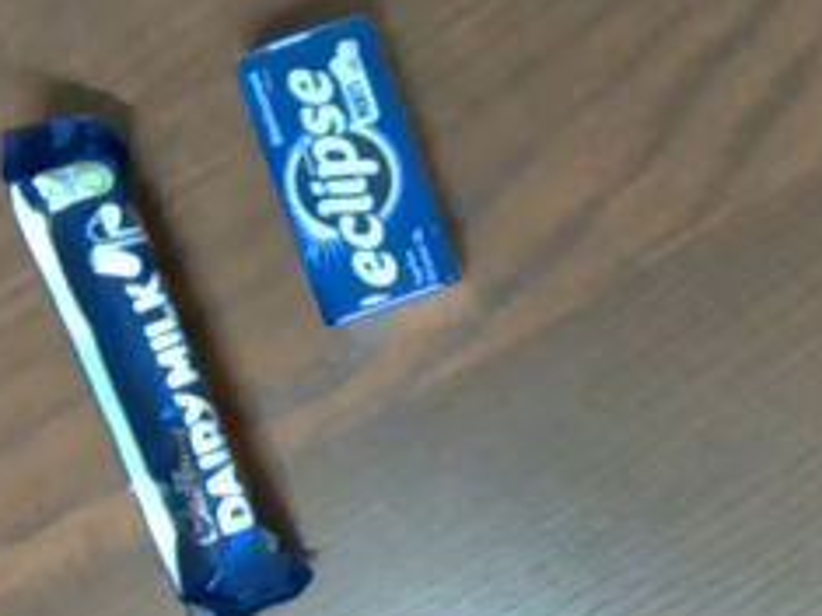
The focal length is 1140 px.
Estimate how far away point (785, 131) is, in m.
0.326
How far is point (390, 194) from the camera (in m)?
0.305
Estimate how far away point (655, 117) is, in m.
0.326
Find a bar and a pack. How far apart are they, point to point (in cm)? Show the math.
Bar: pixel (155, 379), depth ~ 30.5 cm
Pack: pixel (344, 169), depth ~ 30.5 cm
Difference across the image ~ 7.6 cm
Depth difference = 30.5 - 30.5 = 0.0 cm
Distance = sqrt(difference across the image**2 + depth difference**2) = sqrt(7.6**2 + 0.0**2) = 7.6 cm
